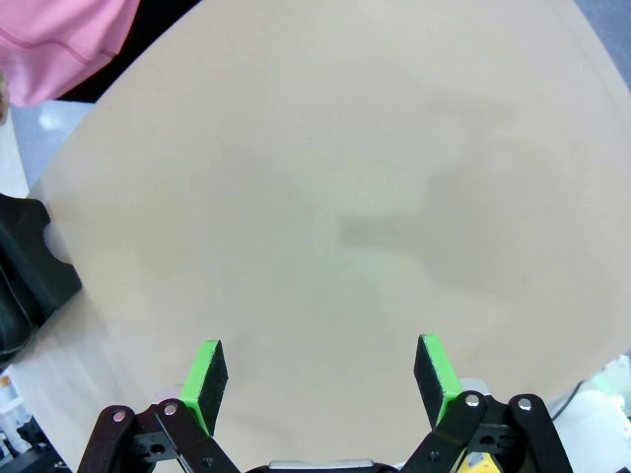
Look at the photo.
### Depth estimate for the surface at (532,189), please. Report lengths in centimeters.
Looks like 29.3 cm.

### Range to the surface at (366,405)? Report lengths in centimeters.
I'd say 37.1 cm.

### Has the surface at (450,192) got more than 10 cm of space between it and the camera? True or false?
True

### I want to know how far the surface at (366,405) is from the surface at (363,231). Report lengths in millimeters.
approx 196 mm

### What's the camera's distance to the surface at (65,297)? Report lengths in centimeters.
Somewhere near 41.3 cm.

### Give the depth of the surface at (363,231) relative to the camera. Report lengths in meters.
I'd say 0.340 m.

